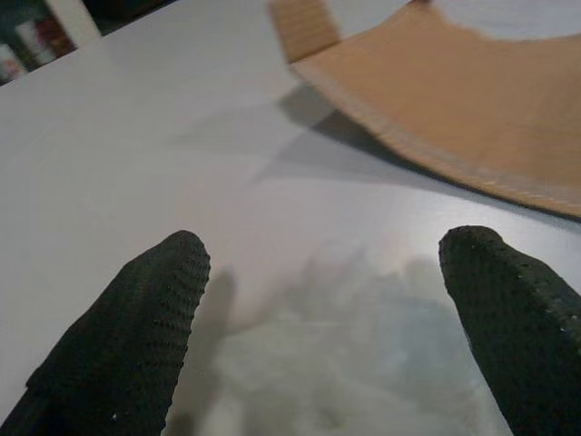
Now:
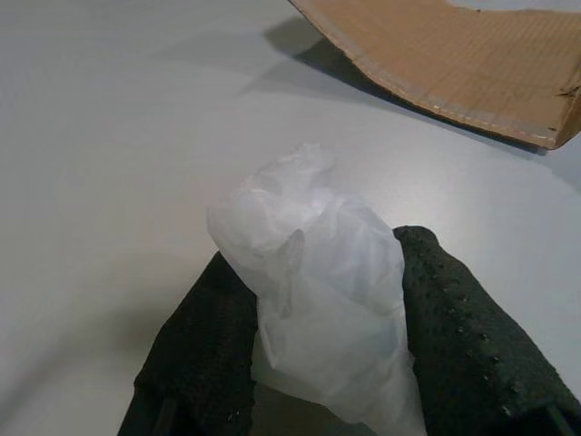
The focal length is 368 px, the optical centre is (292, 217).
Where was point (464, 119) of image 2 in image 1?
[531, 197]
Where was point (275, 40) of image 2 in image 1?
[290, 109]
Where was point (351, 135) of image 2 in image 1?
[385, 231]
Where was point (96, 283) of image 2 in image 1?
out of view
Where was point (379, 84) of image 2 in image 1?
[414, 161]
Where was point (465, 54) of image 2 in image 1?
[517, 102]
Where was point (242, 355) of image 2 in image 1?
on the gripper
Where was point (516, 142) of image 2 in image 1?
out of view
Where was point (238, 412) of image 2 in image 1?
on the gripper
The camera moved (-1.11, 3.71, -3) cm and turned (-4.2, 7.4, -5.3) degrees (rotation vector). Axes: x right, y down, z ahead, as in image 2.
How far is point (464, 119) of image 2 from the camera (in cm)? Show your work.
In image 1: (531, 197)
Lens distortion: small
With the camera's turn undone = (531, 197) rotated by (4.2, -7.4, 5.3) degrees = (471, 191)
Disparity in y = 191 - 119 = 72 px
Pixels from centre = 191 - 217 = -26 px
Depth = (focal length × move down - pixels from centre × move ahead) / disparity = (368 × 3.71 - (-26) × (-3)) / 72 = (1365.28 - 78) / 72 = 1287.28 / 72 = 17.9 cm
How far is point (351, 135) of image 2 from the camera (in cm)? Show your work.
In image 1: (385, 231)
Lens distortion: small
With the camera's turn undone = (385, 231) rotated by (4.2, -7.4, 5.3) degrees = (335, 210)
Disparity in y = 210 - 135 = 75 px
Pixels from centre = 210 - 217 = -7 px
Depth = (focal length × move down - pixels from centre × move ahead) / disparity = (368 × 3.71 - (-7) × (-3)) / 75 = (1365.28 - 21) / 75 = 1344.28 / 75 = 17.9 cm
